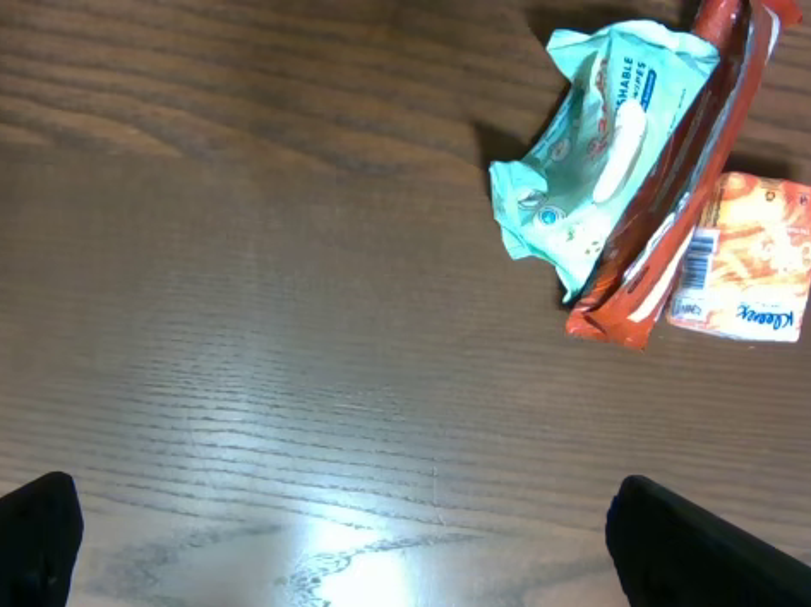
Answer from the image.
[request] Find the left/right offset of the packet at <750, 259> relative to the tips of the gripper.
a: 7.4 inches to the right
b: 7.4 inches to the left
[reply] a
[request] Tell me the along-axis distance from the gripper's tips to the packet at <750, 259>.
a: 3.1 inches
b: 6.5 inches
[reply] b
